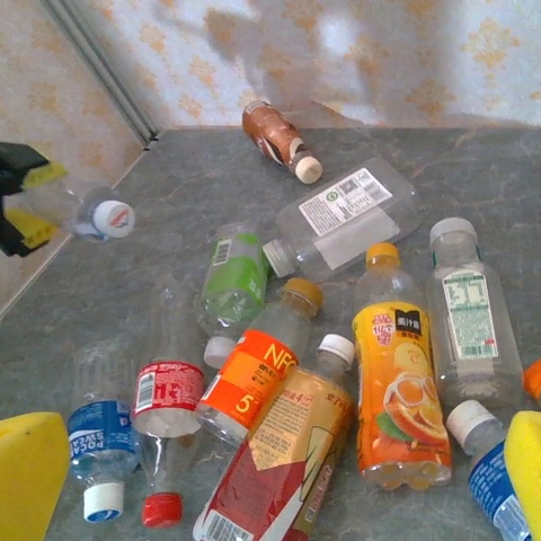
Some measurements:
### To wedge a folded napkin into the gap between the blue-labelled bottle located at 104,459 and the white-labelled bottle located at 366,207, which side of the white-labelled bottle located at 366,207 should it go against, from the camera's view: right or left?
left

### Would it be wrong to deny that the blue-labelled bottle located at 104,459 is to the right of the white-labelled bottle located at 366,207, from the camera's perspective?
no

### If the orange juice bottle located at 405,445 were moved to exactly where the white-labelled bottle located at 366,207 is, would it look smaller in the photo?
yes

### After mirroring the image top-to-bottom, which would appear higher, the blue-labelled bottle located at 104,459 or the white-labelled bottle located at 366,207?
the blue-labelled bottle

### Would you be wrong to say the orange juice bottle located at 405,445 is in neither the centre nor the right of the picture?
yes

